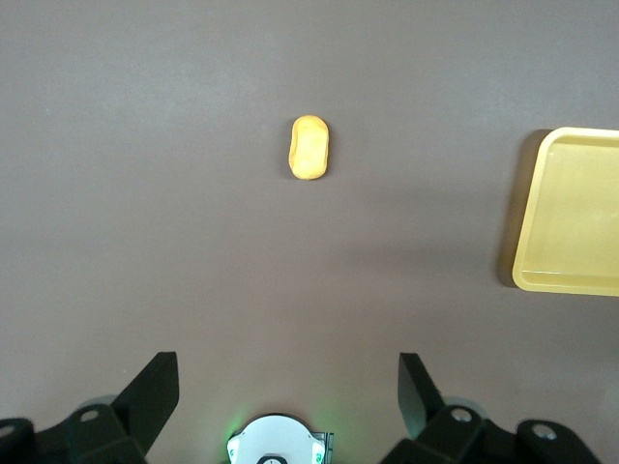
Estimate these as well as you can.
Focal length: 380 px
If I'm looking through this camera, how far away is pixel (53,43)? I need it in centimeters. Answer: 54.5
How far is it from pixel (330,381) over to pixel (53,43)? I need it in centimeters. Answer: 69.9
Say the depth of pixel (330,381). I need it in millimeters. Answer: 683
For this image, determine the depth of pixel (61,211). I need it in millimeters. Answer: 609
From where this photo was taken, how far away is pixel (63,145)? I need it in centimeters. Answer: 58.2
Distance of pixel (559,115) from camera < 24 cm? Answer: no
